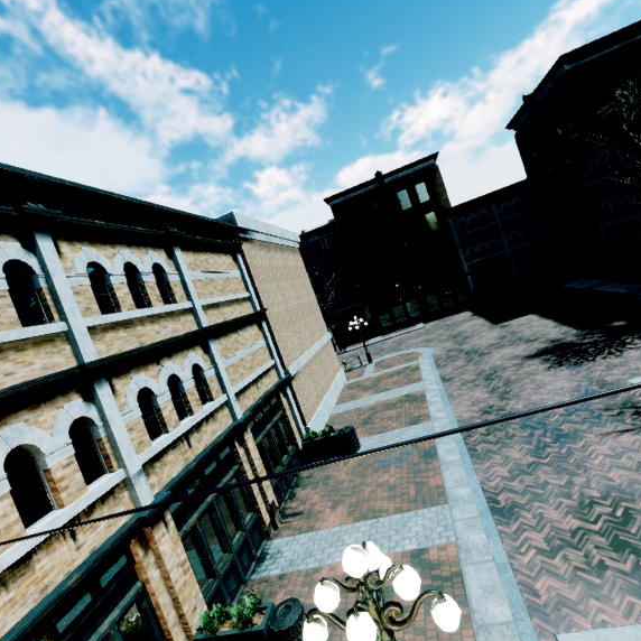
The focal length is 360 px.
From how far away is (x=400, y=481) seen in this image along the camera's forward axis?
10.7 meters

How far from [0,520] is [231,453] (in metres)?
5.65

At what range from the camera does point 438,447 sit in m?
11.7

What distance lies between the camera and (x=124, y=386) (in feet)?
24.0

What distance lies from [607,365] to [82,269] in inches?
664

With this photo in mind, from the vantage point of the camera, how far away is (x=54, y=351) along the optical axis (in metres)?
6.20

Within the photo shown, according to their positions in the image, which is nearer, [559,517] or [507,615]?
[507,615]

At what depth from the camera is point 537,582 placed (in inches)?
252

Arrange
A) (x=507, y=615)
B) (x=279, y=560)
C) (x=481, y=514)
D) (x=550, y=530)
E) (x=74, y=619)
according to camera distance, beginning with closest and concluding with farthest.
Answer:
(x=74, y=619)
(x=507, y=615)
(x=550, y=530)
(x=481, y=514)
(x=279, y=560)

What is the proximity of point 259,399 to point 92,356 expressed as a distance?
616cm

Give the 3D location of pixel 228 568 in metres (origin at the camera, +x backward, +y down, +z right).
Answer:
(-8.71, 5.85, -2.16)

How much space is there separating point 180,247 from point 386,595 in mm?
10020

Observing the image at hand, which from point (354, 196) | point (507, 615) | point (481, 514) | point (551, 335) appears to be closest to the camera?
point (507, 615)

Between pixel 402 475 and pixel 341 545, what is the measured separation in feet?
9.58

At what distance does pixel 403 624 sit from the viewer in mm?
3263

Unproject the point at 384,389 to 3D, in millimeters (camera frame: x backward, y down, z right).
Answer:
(-19612, 3758, 3559)

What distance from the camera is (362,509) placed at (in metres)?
10.1

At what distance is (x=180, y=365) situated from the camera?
9100 millimetres

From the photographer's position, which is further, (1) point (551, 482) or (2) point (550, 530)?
(1) point (551, 482)

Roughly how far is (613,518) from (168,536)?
28.5ft

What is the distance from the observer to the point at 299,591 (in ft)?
26.6

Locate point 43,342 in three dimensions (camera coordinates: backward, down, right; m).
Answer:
(-6.08, 0.35, -4.55)

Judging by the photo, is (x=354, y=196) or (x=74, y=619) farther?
(x=354, y=196)
